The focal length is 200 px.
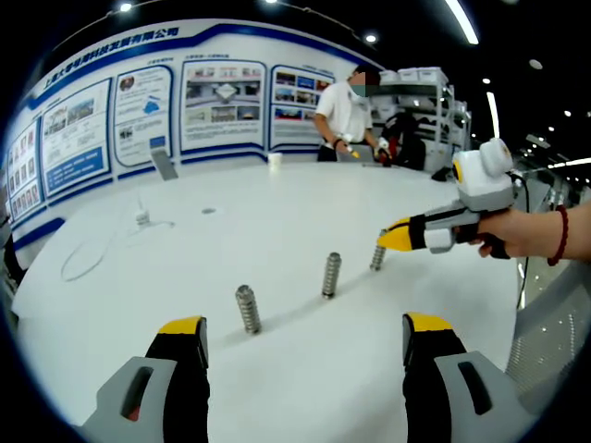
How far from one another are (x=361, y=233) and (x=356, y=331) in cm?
22.2

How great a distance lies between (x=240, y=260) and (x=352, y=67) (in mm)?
3321

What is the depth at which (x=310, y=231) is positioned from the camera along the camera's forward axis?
36.7 centimetres

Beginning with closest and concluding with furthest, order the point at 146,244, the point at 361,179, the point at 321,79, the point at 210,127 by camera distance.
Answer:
the point at 146,244
the point at 361,179
the point at 210,127
the point at 321,79

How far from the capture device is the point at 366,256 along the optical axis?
0.29 m

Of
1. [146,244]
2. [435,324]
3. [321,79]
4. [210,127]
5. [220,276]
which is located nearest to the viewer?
[435,324]

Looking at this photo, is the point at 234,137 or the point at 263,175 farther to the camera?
the point at 234,137

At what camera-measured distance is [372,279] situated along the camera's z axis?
0.788 ft

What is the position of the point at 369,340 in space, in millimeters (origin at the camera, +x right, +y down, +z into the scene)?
(71, 116, 155)

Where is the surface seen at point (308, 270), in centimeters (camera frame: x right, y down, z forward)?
(1.7, 6.7, 26.1)

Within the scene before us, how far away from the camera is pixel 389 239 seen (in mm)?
219

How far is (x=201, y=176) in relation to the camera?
87.0cm

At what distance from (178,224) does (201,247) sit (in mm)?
135

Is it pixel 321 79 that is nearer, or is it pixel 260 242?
pixel 260 242

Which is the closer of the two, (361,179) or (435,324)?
(435,324)

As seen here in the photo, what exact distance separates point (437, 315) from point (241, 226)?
0.36 m

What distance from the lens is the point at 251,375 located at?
0.12 metres

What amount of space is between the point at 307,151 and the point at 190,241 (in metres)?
2.44

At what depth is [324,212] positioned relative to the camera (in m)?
0.46

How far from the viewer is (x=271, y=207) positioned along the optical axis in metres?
0.48

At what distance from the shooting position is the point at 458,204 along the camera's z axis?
7.42 inches

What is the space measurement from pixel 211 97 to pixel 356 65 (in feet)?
7.57

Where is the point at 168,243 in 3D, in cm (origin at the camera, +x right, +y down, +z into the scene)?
(-23.6, 4.0, 30.9)
